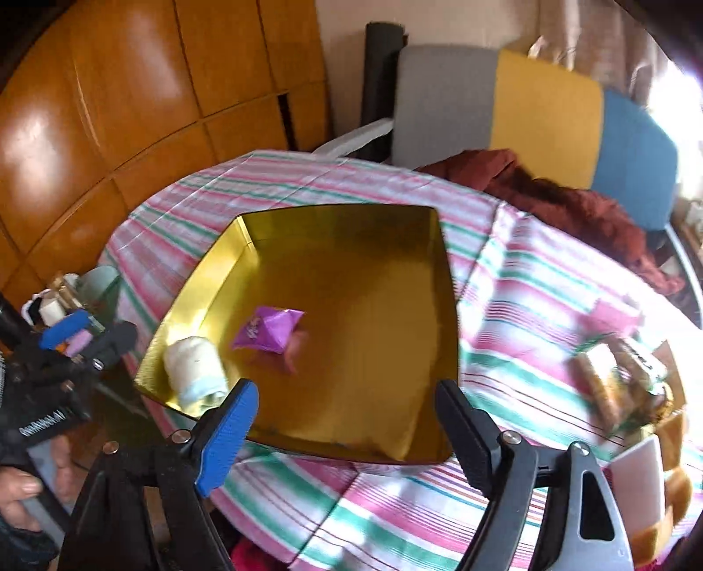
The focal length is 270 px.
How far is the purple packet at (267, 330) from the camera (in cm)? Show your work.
Actual size ≈ 4.0 cm
Edge pixels: (265, 350), (270, 307)
Size in the image = sqrt((270 - 265)^2 + (350 - 307)^2) = 43 px
Depth = focal length * actual size / size in the image = 270 * 4.0 / 43 = 25.1 cm
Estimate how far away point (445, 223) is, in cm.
35.9
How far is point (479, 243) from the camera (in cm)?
32.7
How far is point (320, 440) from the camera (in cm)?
20.2
